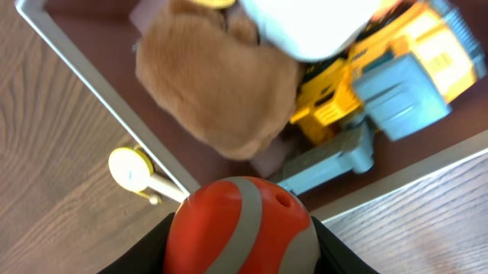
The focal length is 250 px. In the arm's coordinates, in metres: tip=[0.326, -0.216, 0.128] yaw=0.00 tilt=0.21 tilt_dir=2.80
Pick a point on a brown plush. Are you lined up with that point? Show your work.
Brown plush: pixel (221, 79)
Where the gripper would land: (265, 150)
Error right in the image ≈ -0.023 m
Error up in the image ≈ 0.046 m
Image right, in the arm's axes = (cos(yaw), sin(yaw)) = (cos(0.00), sin(0.00)) = (1.000, 0.000)
Image up, in the arm's axes = (-sin(yaw), cos(yaw)) = (0.000, 1.000)
Move = error right × image right + error up × image up = -0.023 × (1.000, 0.000) + 0.046 × (0.000, 1.000) = (-0.023, 0.046) m
Target = tip + move = (0.326, -0.216) + (-0.023, 0.046) = (0.303, -0.170) m
Length of the move = √((-0.023)² + 0.046²) = 0.051 m
Lined up (within 0.02 m)? 0.051 ≥ 0.02, so no
